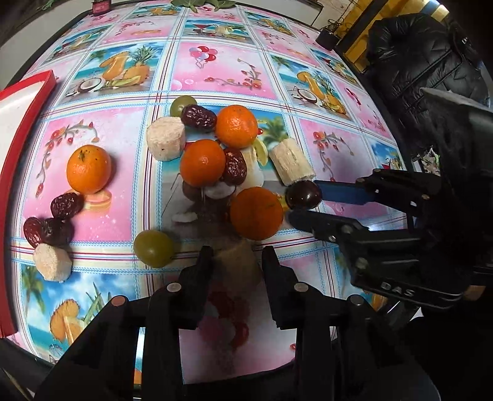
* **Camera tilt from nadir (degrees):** 26
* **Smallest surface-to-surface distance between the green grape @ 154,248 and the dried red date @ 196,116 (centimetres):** 7.7
